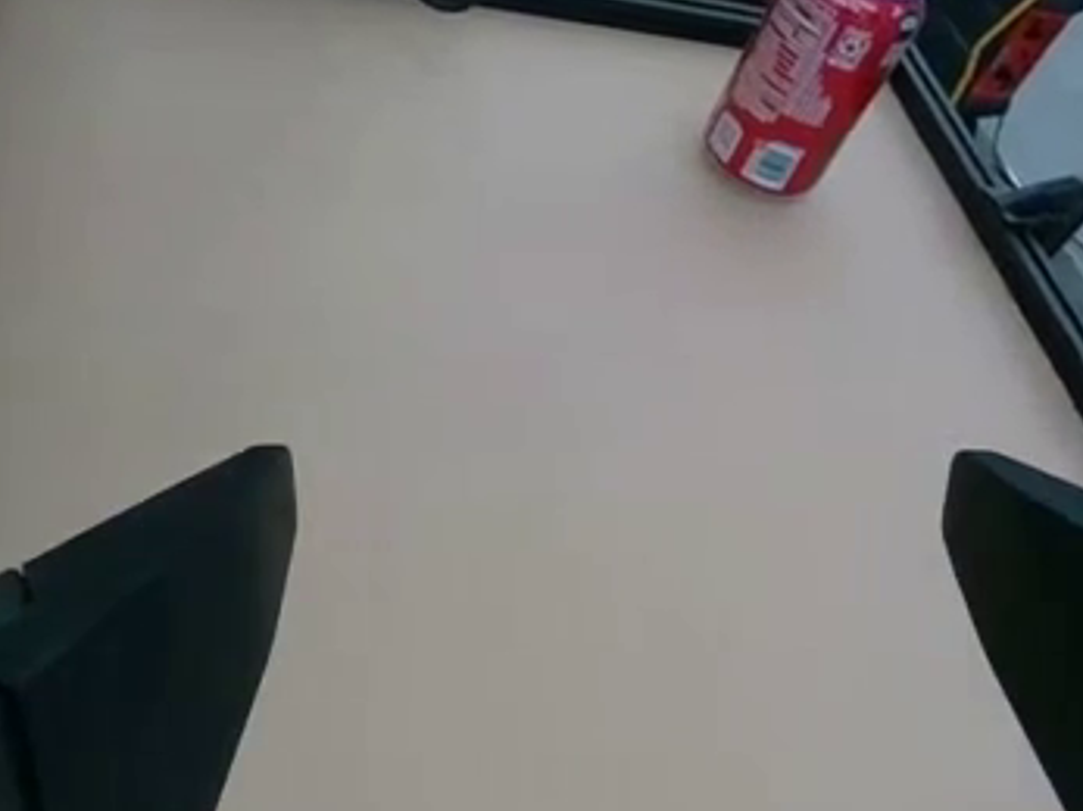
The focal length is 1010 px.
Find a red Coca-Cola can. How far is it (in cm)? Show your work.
Pixel: (847, 4)
Opposite edges: (763, 27), (875, 94)
Size in pixels = sqrt((875 - 763)^2 + (94 - 27)^2) = 131 px
Actual size: about 6.1 cm
Distance from the camera = focal length * actual size / size in pixels = 1010 * 6.1 / 131 = 47.0 cm
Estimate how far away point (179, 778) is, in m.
0.080
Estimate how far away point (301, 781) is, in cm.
28.0
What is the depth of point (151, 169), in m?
0.413
